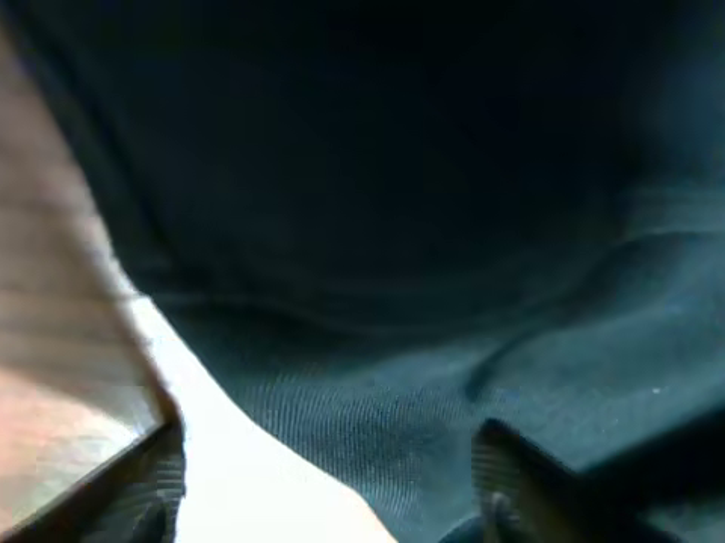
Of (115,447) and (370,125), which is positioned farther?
(115,447)

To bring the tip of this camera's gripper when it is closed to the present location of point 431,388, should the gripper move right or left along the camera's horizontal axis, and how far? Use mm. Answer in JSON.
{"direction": "right", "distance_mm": 21}

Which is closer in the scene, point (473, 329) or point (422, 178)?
point (422, 178)

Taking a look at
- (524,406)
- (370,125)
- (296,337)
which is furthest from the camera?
(524,406)

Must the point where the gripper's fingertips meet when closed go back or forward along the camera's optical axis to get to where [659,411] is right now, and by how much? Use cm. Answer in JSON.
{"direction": "forward", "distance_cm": 2.7}

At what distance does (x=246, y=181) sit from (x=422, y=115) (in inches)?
0.92

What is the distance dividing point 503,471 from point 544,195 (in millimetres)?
43

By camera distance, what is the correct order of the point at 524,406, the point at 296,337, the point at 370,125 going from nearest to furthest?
the point at 370,125 → the point at 296,337 → the point at 524,406

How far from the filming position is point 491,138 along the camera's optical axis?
6.5 cm

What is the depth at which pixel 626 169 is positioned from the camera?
0.239 feet

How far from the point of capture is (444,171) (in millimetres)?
67

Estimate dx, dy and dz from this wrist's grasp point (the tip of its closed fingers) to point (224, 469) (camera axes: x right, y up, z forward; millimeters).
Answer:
(-22, -9, 8)

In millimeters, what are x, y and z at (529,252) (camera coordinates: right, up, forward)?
(26, 3, 79)

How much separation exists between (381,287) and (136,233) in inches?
1.43

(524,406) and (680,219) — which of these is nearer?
(680,219)

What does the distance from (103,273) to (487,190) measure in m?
0.06

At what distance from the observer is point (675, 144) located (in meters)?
0.07

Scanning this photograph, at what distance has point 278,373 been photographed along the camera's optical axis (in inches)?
3.30

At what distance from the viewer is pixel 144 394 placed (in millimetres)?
84

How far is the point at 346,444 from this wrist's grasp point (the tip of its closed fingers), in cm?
0.8

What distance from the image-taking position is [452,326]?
0.09 meters

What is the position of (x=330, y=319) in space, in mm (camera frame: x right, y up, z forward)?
(-5, -8, 80)

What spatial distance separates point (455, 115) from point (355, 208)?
0.02 m

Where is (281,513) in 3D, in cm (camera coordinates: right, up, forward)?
(-2.0, -6.0, 12.0)

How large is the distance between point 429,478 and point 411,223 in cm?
7.4

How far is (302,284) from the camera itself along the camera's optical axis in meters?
0.07

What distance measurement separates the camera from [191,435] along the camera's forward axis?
9.3 centimetres
